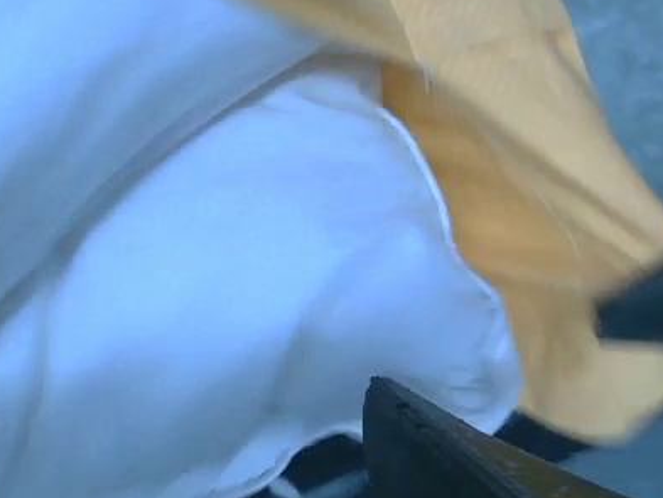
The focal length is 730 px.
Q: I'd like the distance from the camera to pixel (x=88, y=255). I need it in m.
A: about 0.162m
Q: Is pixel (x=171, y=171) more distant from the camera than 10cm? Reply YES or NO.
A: YES
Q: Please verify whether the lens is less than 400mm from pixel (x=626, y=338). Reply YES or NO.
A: YES
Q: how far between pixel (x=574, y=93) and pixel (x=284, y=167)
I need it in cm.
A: about 7.6cm
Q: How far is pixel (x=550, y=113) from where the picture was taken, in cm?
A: about 19.9cm
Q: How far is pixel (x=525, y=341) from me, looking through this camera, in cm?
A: about 22.9cm
